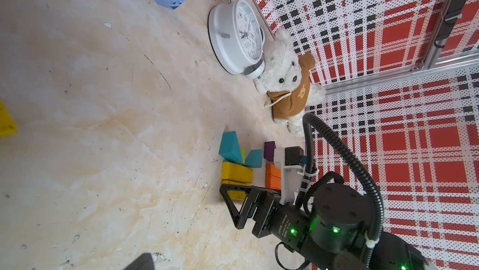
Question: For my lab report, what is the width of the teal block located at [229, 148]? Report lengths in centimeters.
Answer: 3.8 cm

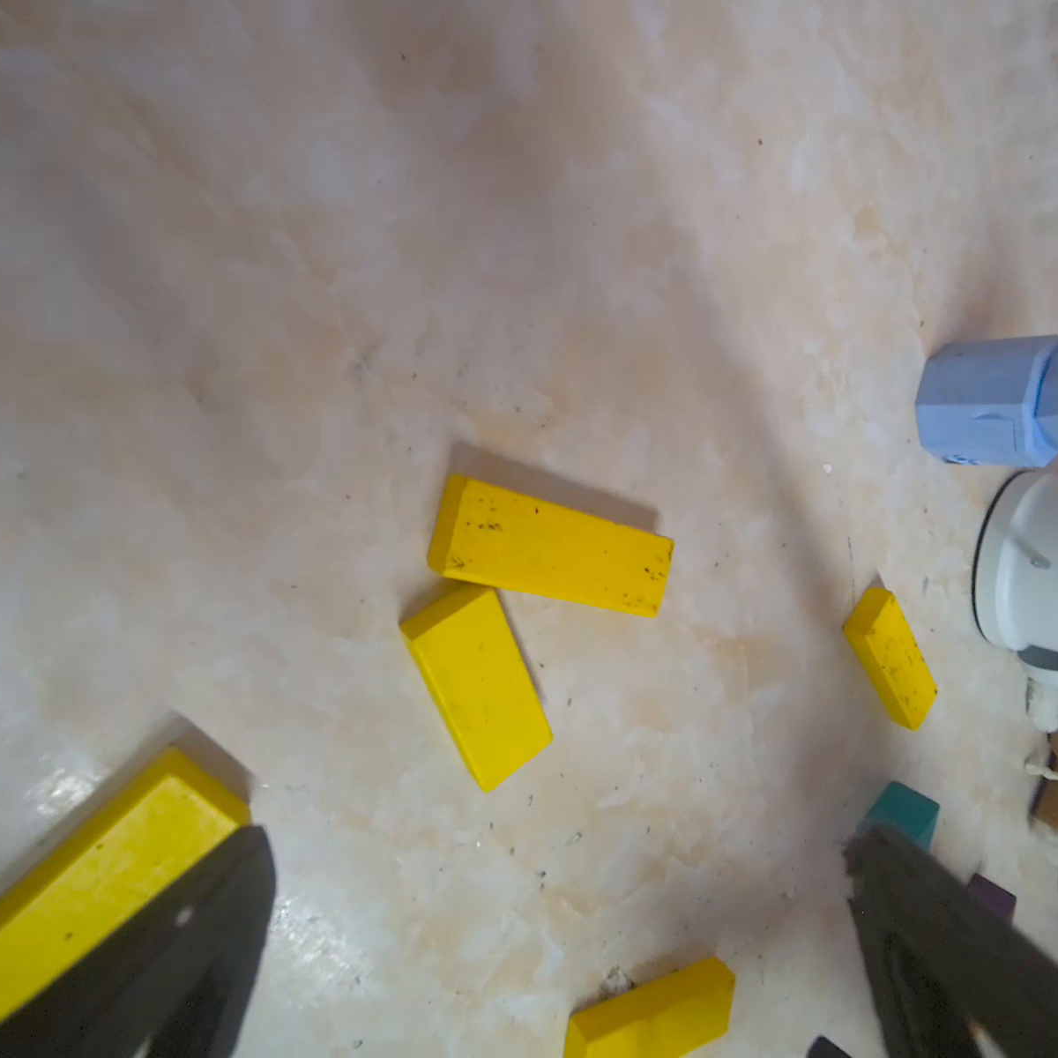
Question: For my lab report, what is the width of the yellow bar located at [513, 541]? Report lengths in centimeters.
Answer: 2.8 cm

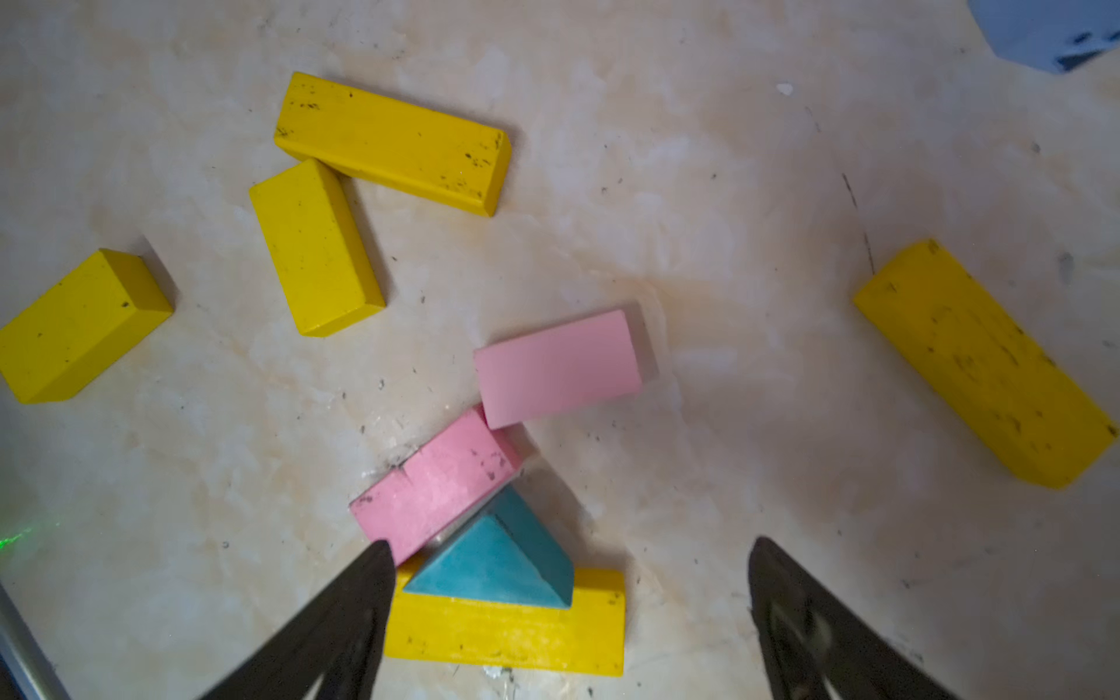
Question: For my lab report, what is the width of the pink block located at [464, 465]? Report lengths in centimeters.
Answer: 2.8 cm

